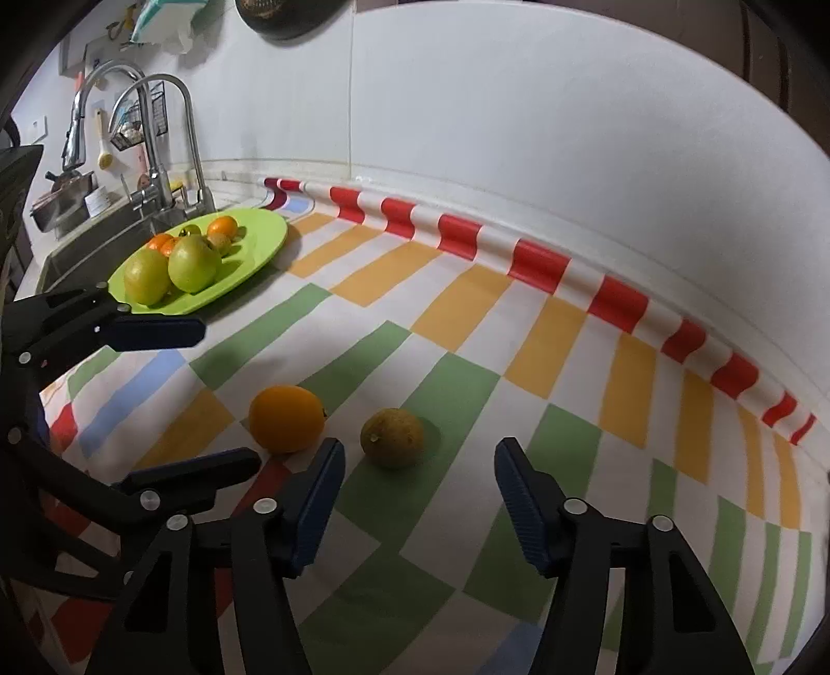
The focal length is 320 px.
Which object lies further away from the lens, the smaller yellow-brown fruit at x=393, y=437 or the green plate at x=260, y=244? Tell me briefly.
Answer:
Probably the green plate.
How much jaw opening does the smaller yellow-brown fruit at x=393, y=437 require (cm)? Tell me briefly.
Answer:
Somewhere near 2.9 cm.
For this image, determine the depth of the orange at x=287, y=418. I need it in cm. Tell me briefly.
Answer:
It's about 13.0 cm away.
